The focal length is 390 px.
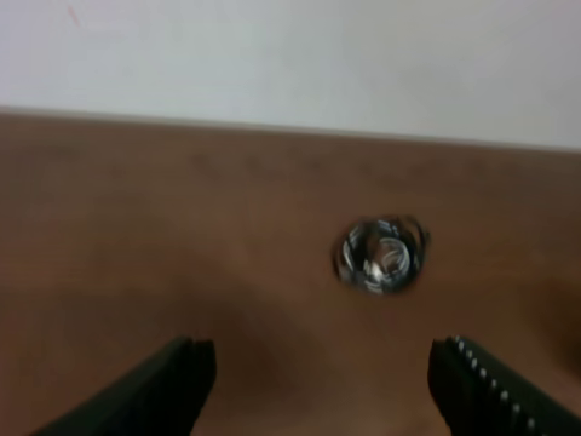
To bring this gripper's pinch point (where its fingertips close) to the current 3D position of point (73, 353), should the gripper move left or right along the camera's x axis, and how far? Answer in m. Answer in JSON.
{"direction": "left", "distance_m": 0.236}

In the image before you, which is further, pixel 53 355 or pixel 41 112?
pixel 41 112

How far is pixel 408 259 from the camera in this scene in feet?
1.772

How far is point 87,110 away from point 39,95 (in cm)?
7.0

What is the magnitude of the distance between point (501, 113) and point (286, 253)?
1.827 ft

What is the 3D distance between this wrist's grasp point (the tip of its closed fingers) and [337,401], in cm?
37.6

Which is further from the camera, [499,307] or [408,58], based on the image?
[408,58]

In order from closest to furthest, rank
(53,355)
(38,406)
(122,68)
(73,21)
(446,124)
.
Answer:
1. (38,406)
2. (53,355)
3. (73,21)
4. (122,68)
5. (446,124)

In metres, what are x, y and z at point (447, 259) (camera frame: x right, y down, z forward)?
(0.239, 0.064, 0.582)

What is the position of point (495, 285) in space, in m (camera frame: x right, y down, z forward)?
(0.306, 0.100, 0.560)

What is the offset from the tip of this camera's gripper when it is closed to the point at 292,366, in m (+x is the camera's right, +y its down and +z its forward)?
(-0.004, 0.135, 0.354)

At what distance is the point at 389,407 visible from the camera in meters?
0.429

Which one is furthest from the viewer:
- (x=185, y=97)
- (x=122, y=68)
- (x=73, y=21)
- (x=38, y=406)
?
(x=185, y=97)

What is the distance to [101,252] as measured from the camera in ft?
1.706

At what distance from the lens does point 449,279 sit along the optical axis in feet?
1.829

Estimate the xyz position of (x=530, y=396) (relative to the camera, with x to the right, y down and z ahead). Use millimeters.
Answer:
(40, 30, 62)

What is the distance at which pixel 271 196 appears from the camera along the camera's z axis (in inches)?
24.56

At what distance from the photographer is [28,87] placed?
653mm

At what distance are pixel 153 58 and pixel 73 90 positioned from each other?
0.477 ft

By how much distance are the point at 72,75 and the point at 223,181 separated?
289 mm

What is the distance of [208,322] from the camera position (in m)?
0.473

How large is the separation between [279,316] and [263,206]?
18.5cm

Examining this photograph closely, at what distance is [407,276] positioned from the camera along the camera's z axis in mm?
541

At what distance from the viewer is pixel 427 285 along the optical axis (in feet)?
1.793

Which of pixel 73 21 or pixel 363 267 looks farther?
pixel 73 21

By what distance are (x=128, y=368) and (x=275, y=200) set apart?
30.5 centimetres

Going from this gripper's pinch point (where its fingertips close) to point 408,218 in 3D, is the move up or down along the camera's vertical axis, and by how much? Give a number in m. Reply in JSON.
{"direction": "up", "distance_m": 0.033}
